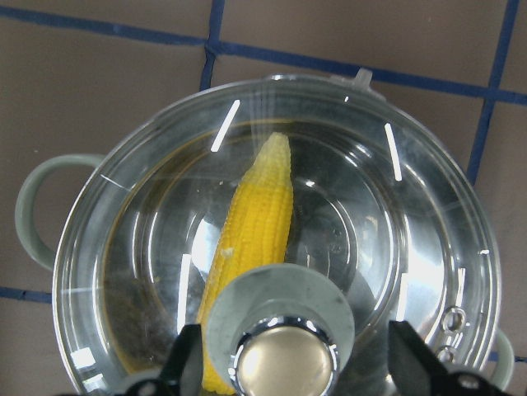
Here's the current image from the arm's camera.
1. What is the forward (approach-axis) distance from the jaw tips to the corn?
The gripper's remaining advance to be level with the corn is 89 millimeters.
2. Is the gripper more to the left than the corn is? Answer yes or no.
no
